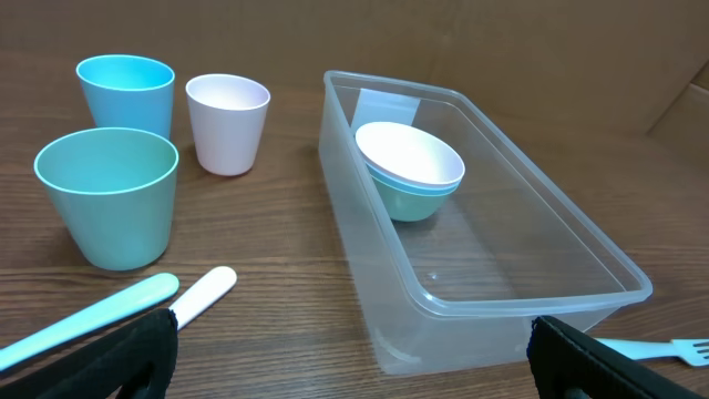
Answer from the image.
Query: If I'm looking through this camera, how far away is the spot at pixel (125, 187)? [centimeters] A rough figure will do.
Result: Approximately 28 centimeters.
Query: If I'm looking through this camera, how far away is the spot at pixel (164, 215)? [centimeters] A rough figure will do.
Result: Approximately 25 centimeters.
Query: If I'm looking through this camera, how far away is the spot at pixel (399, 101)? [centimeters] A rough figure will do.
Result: Approximately 44 centimeters.
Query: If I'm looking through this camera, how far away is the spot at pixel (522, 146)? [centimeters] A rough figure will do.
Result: Approximately 64 centimeters.
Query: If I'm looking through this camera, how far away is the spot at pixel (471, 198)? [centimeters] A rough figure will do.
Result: Approximately 42 centimeters.
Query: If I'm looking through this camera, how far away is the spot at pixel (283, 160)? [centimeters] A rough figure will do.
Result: Approximately 42 centimeters.
